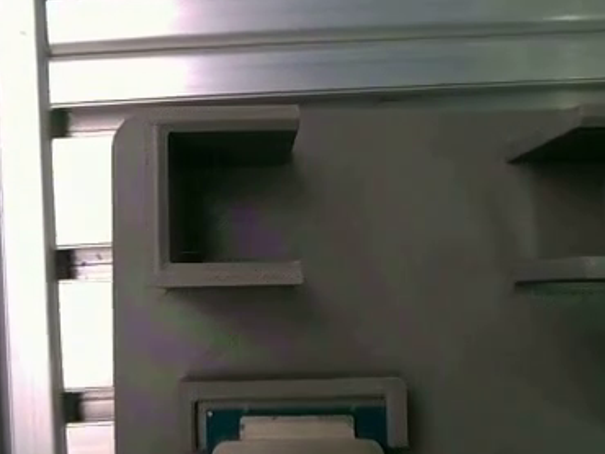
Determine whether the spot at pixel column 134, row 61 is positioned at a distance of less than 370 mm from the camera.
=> yes
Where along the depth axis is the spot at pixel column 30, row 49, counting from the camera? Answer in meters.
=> approx. 0.180 m
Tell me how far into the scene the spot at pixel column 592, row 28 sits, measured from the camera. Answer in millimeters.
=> approx. 197 mm
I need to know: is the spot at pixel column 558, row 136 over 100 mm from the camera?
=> yes
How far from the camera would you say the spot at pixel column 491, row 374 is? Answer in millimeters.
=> approx. 178 mm
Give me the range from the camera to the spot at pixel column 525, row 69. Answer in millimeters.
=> approx. 193 mm
